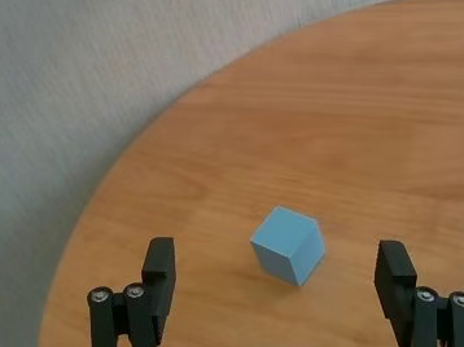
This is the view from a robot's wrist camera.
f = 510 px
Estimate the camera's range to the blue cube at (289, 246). 0.294 meters, roughly.
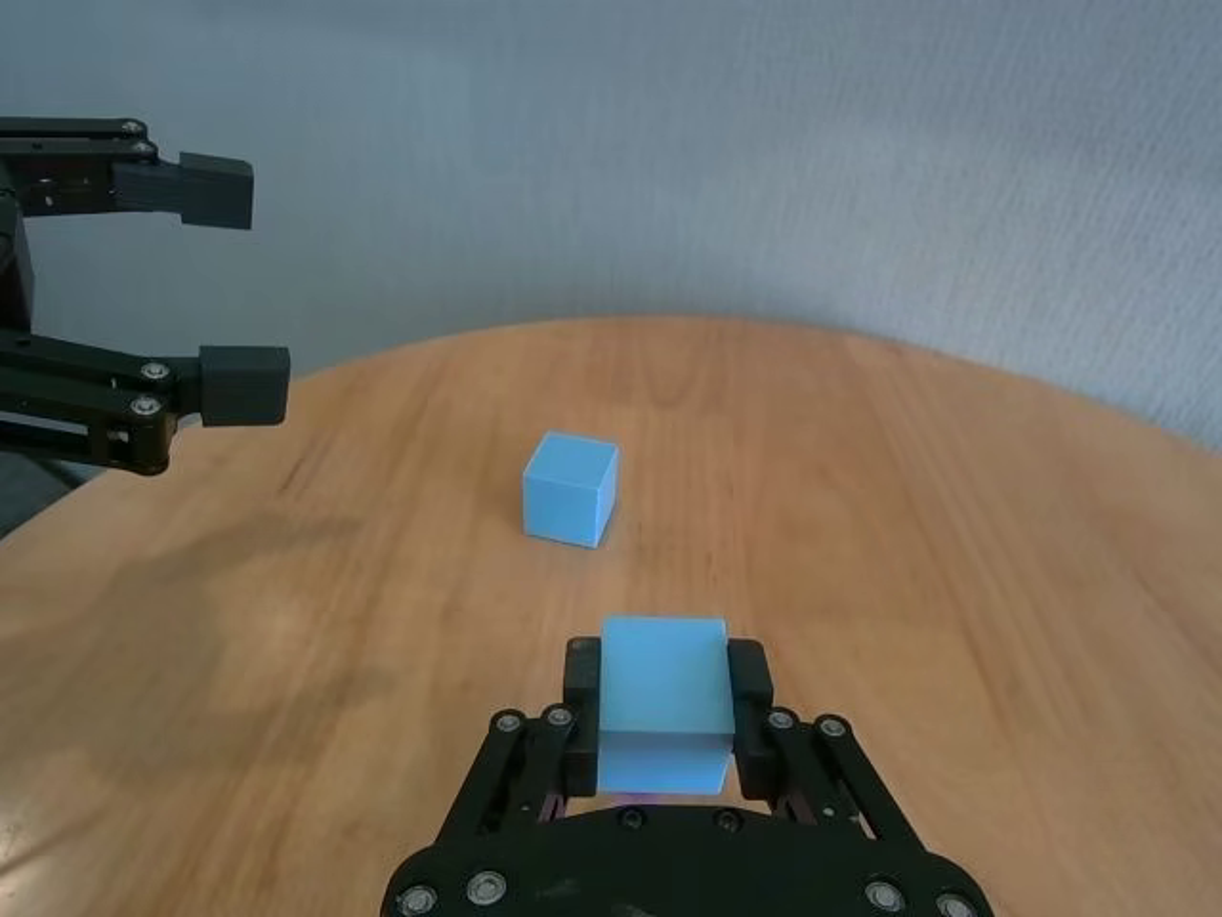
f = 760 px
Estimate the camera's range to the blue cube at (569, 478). 0.282 meters, roughly.
